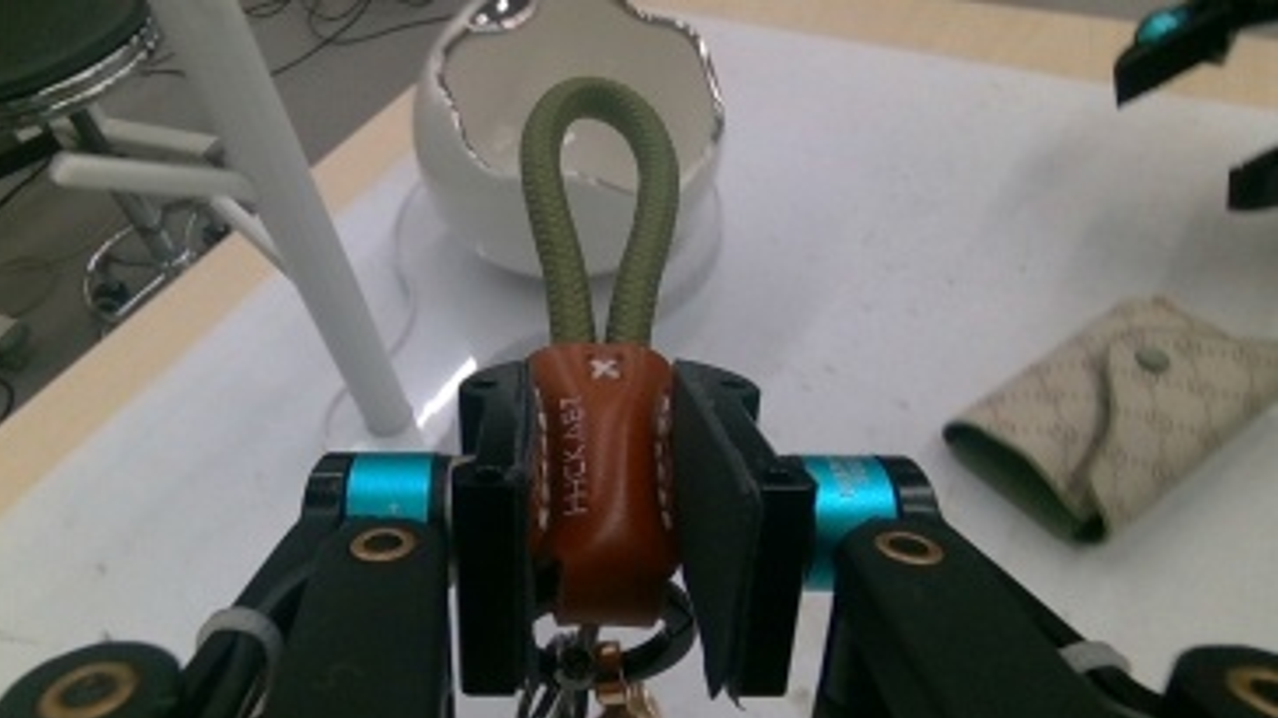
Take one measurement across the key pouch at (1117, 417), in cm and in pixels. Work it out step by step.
Actual size ≈ 9.2 cm
Edges: (1009, 493), (1230, 339)
Size in the image = √((1230 − 1009)² + (493 − 339)²) = 269 px
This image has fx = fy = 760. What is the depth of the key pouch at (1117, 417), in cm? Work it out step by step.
Depth = focal length × actual size ÷ size in the image = 760 × 9.2 ÷ 269 = 26.0 cm
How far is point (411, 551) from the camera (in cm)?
7.3
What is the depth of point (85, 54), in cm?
89.4
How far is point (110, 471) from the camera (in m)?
0.337
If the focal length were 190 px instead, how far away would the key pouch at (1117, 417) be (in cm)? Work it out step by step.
Depth = focal length × actual size ÷ size in the image = 190 × 9.2 ÷ 269 = 6.5 cm
